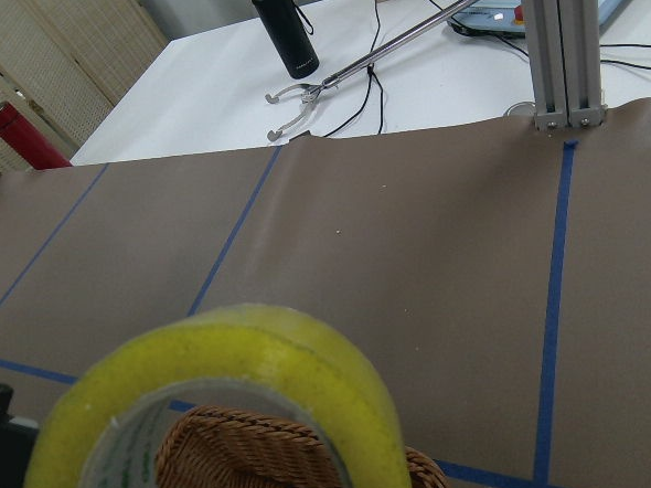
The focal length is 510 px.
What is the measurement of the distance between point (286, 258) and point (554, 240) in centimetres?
29.2

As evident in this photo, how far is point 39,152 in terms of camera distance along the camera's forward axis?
1.093m

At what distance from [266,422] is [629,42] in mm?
732

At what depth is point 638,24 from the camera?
74.5cm

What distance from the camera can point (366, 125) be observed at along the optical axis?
2.893ft

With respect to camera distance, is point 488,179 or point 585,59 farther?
point 488,179

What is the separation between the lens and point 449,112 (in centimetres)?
80.8

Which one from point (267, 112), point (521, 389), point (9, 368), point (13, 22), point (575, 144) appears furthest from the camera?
point (13, 22)

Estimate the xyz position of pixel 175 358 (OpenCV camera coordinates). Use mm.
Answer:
(-41, 31, 139)

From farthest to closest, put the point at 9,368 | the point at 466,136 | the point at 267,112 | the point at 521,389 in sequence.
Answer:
the point at 267,112
the point at 9,368
the point at 466,136
the point at 521,389

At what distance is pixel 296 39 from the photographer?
103.8 centimetres

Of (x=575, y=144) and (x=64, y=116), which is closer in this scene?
(x=575, y=144)

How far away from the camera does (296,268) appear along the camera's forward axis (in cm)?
58.5

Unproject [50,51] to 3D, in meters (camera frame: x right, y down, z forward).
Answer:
(-0.937, -0.656, 1.744)

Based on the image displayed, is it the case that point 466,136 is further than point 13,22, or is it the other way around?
point 13,22

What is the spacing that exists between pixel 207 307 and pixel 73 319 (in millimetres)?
228

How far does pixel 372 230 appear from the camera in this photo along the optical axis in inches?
22.61

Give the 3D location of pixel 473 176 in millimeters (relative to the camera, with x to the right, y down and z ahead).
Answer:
(164, -75, 561)

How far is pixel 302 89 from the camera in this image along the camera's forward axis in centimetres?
105.4

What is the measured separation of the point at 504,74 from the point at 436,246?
0.434m

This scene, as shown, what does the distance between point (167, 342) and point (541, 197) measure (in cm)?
45.3

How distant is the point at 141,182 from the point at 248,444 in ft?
1.908

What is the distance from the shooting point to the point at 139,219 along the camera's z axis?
0.795 m
